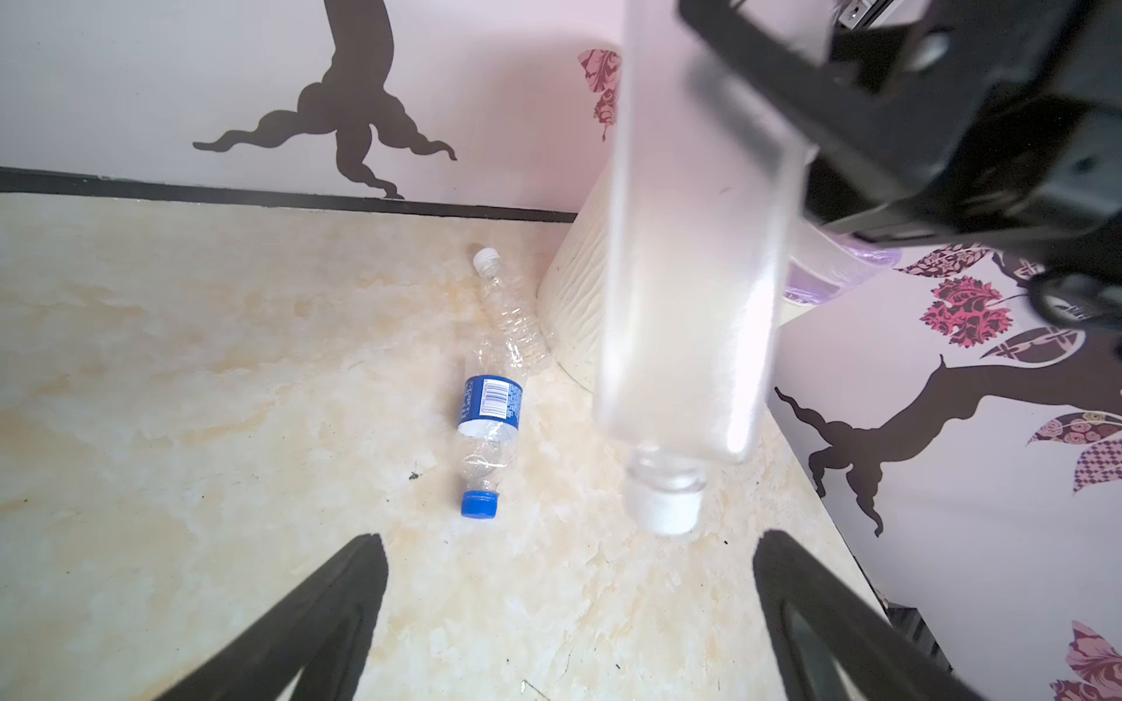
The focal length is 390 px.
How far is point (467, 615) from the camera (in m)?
0.318
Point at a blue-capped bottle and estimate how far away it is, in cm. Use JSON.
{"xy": [488, 412], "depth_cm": 35.2}
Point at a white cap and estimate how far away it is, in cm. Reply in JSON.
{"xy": [664, 512], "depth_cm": 14.5}
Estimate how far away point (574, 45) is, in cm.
46.2
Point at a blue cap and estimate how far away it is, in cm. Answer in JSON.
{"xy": [481, 502], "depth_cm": 33.5}
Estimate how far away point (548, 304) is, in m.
0.481
